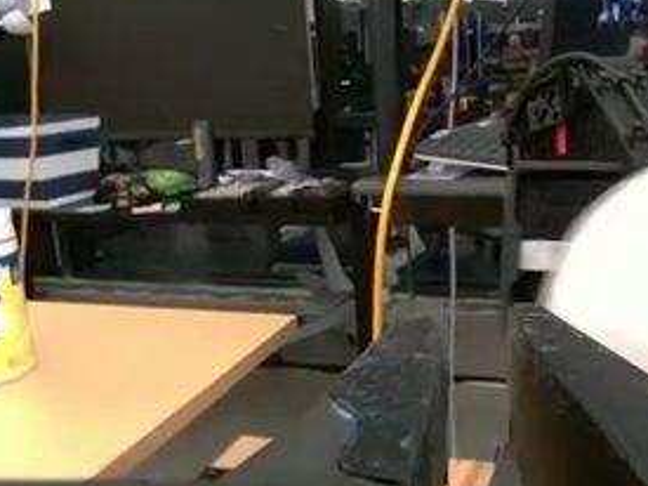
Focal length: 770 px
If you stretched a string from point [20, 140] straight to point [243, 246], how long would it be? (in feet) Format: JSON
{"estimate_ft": 4.1}

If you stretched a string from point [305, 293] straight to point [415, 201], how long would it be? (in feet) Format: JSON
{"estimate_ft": 6.7}

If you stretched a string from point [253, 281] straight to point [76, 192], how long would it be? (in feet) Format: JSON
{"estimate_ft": 3.7}

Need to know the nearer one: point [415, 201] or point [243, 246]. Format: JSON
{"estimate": "point [415, 201]"}

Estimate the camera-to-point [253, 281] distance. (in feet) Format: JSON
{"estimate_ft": 10.8}

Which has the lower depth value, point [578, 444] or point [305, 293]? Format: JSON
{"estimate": "point [578, 444]"}

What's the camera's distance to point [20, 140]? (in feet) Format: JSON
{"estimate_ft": 7.1}

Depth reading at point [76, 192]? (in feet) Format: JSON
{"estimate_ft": 7.5}

